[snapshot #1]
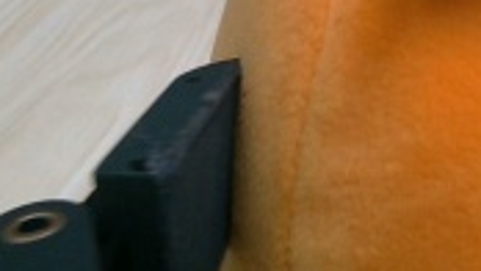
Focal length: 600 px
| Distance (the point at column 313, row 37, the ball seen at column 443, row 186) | 1.0 in |
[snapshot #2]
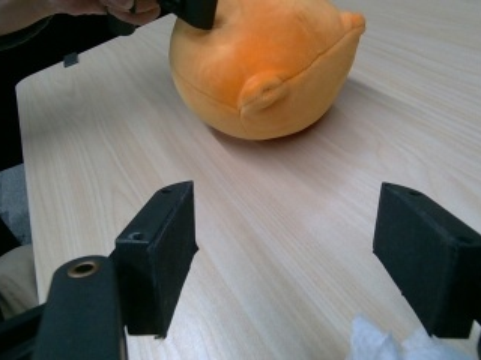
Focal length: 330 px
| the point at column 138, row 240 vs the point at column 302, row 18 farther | The point at column 302, row 18 |
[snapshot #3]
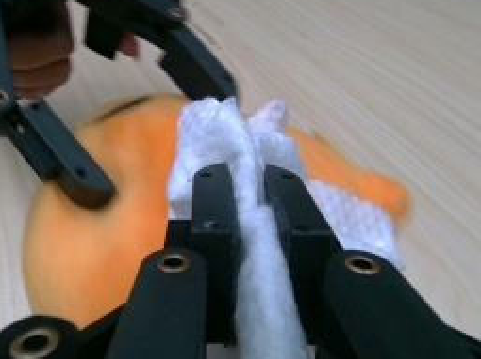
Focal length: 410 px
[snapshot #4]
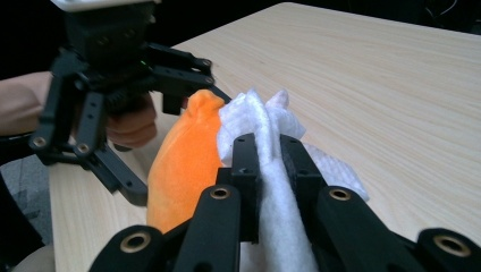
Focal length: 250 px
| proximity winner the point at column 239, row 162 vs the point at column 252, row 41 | The point at column 239, row 162 |
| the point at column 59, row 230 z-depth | 9.3 in |
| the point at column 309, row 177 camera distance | 2.9 in |
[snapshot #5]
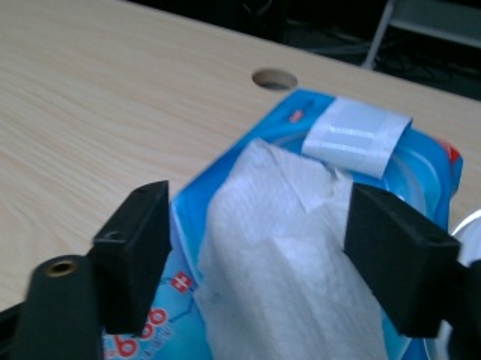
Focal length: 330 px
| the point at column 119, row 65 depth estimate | 13.8 in |
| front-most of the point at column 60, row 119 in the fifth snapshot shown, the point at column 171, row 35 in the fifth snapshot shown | The point at column 60, row 119 in the fifth snapshot shown |
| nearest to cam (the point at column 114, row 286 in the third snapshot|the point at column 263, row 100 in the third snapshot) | The point at column 114, row 286 in the third snapshot |
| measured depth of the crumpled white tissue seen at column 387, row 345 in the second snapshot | 5.5 in |
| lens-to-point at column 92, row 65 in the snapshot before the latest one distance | 6.8 in |
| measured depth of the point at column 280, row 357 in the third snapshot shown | 2.6 in |
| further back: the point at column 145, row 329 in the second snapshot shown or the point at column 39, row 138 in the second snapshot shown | The point at column 39, row 138 in the second snapshot shown |
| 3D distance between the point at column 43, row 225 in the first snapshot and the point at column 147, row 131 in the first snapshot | 0.6 in |
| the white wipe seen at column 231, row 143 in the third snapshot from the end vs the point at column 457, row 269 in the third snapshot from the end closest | The white wipe seen at column 231, row 143 in the third snapshot from the end |
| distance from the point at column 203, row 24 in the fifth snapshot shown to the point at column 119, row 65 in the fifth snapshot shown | 6.0 in |
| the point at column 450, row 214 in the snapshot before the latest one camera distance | 7.3 in |
